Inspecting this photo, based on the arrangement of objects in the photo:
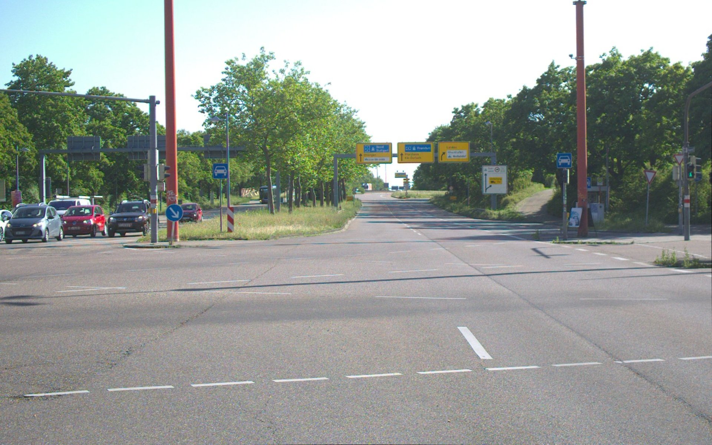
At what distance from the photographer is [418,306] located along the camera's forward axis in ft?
61.6

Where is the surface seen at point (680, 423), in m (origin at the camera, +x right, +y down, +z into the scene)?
(2.32, 1.45, 9.02)

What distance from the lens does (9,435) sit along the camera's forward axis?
340 inches

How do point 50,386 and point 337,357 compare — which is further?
point 337,357

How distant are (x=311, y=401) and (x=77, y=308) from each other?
29.6 ft

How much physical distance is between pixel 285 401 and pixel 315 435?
1.50m

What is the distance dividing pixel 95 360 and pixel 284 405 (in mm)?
3294

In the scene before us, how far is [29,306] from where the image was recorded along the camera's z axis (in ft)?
60.5

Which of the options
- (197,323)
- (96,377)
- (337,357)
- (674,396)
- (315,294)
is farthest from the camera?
(315,294)

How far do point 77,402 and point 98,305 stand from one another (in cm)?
896

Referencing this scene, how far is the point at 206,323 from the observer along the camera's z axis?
16.1 metres

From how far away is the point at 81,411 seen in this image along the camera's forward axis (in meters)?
9.50

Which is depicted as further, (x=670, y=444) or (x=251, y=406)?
(x=251, y=406)

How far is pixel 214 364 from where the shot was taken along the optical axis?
12.3 meters

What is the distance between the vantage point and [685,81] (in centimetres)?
7209

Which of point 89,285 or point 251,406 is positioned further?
point 89,285

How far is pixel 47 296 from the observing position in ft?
67.1

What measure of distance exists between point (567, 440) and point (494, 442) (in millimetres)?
502

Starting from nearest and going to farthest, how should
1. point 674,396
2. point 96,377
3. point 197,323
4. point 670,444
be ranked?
point 670,444 → point 674,396 → point 96,377 → point 197,323

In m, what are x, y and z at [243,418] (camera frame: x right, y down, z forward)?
(-0.81, 1.46, 9.30)

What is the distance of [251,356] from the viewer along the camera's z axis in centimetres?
1265

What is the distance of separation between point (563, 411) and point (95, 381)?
413 cm

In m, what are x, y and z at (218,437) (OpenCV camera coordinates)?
(-0.90, 1.46, 8.52)
